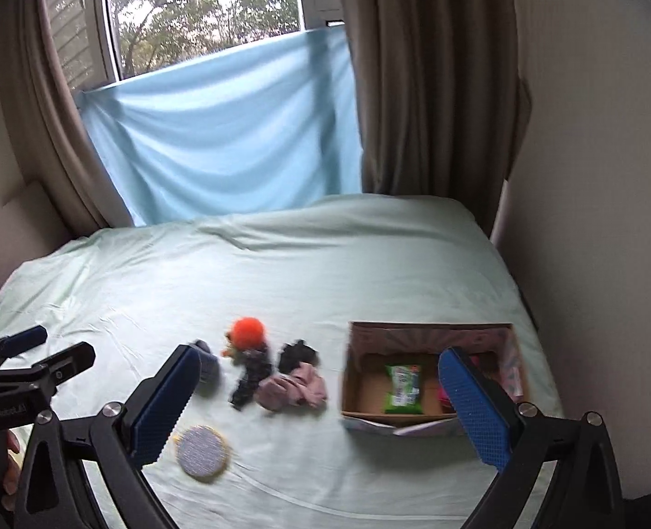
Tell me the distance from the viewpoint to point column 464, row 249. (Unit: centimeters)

68.3 centimeters

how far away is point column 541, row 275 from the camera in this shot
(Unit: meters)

0.639 meters

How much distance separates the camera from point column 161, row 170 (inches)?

39.4 inches

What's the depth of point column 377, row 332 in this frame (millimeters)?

460 millimeters

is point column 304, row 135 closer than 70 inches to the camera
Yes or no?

Yes

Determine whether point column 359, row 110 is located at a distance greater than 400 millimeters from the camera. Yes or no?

Yes

